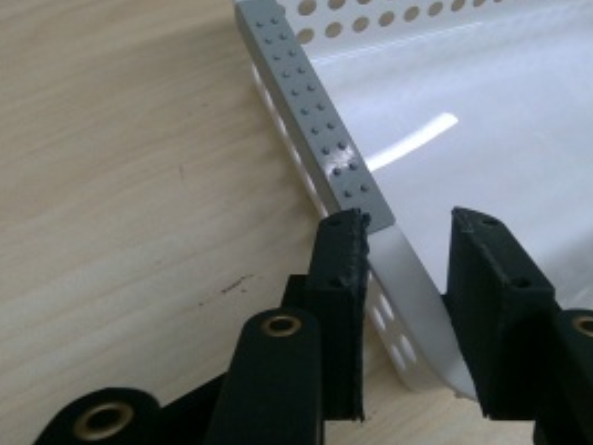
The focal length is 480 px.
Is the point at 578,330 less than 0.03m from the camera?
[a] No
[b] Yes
a
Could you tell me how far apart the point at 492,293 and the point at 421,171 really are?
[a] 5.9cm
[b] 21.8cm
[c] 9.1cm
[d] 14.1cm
d
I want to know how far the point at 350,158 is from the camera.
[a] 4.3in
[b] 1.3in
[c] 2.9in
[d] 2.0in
a
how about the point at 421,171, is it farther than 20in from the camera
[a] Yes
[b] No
b
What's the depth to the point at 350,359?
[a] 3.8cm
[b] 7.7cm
b
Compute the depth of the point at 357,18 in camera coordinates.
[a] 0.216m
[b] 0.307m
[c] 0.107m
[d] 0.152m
a
